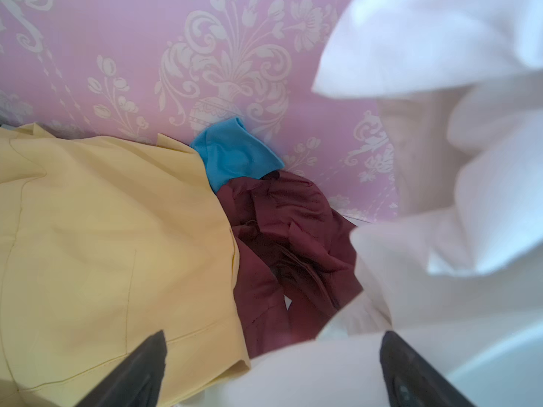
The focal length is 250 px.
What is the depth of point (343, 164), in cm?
44.2
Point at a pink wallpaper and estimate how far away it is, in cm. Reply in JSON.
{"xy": [133, 62], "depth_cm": 31.0}
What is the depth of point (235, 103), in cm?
35.1
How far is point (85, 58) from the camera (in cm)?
30.6
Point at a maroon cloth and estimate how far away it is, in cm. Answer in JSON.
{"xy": [297, 254], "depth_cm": 34.2}
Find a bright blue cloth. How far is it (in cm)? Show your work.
Location: (235, 155)
Edges: (220, 122), (248, 176)
Apparent size = √((248 − 220)² + (176 − 122)²) = 61 px
True size ≈ 9.9 cm
Distance from the camera = focal length × true size / apparent size = 250 × 9.9 / 61 = 40.6 cm
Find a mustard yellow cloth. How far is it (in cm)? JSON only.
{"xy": [79, 250], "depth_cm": 23.1}
